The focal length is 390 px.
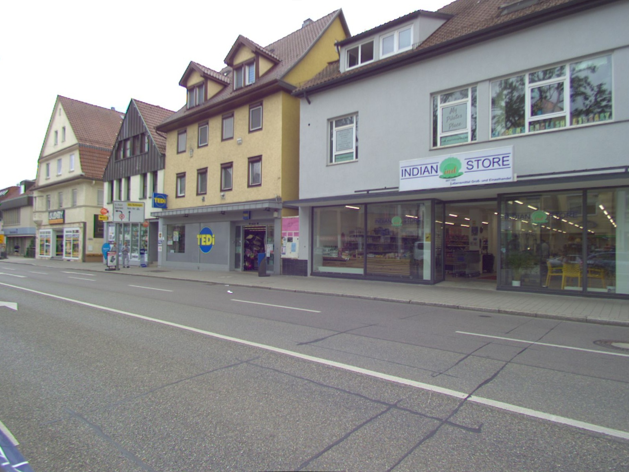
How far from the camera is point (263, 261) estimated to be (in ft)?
57.9

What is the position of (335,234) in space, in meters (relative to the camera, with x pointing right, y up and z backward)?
(1.00, 0.09, -18.64)

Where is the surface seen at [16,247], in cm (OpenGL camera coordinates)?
(-3960, -155, -5060)

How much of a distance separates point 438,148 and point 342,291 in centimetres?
582

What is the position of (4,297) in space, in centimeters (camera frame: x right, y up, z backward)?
(-848, -165, -1043)

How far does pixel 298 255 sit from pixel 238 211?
430cm

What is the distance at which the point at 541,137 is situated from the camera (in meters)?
11.7

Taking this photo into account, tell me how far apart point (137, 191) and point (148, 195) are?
1.55 metres

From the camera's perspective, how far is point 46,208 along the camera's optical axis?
38.9m

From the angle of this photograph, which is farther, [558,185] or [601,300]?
[558,185]

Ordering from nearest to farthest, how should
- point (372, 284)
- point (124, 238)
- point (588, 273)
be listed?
point (588, 273), point (372, 284), point (124, 238)

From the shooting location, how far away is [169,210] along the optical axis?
24.3 m

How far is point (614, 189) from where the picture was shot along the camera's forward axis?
39.7 ft

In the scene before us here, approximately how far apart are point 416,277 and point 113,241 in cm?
2413

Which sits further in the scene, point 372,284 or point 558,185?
point 372,284

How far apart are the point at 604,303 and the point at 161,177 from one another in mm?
23308

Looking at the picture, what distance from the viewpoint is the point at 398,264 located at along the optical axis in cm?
1537

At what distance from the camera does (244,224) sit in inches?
800

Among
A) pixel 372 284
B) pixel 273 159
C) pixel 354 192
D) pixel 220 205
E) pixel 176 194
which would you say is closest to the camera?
pixel 372 284

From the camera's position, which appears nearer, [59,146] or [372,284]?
[372,284]

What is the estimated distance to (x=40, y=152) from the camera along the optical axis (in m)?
39.1

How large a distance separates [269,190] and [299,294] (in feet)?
24.9

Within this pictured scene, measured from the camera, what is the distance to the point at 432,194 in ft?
42.5
